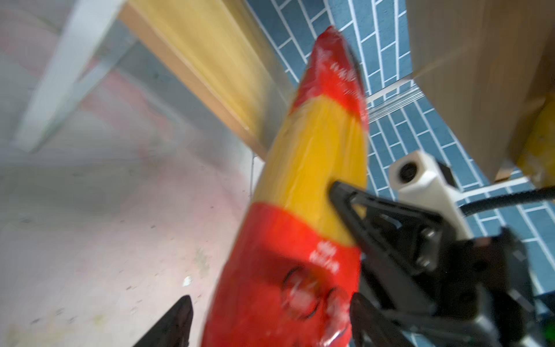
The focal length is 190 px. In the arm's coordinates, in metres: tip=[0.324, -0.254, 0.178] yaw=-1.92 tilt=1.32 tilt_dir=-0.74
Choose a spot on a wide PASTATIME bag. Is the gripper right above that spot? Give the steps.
Wide PASTATIME bag: pixel (288, 284)
Where the gripper would land: (271, 295)
Offset right in the image ≈ -0.007 m, after correcting for the viewing angle (in raw pixels, the point is right of the landing spot)
Offset up in the image ≈ 0.002 m
Image right, in the arm's axes = (cos(yaw), sin(yaw)) = (cos(-1.92), sin(-1.92)) = (-0.342, -0.940)
Image up, in the arm's axes = (-sin(yaw), cos(yaw)) = (0.940, -0.342)
Move = offset right × image right + offset up × image up = -0.007 × (-0.342, -0.940) + 0.002 × (0.940, -0.342) = (0.004, 0.006) m
New position = tip + move = (0.324, -0.254) + (0.004, 0.006) = (0.328, -0.248) m
Length of the move = √(0.004² + 0.006²) = 0.007 m
Lined up (within 0.02 m)? 0.007 < 0.02, so yes
